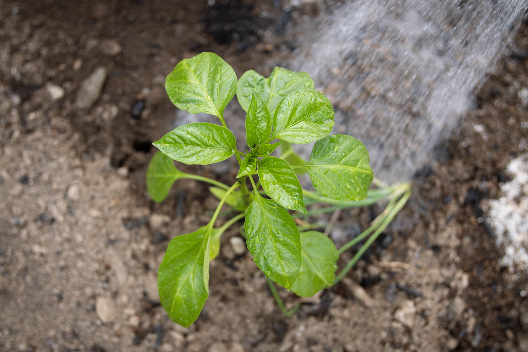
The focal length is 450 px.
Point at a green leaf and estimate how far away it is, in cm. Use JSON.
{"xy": [185, 276], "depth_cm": 29.4}
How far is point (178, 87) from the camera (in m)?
0.29
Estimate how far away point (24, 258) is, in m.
0.42
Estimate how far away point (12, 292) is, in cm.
41.2
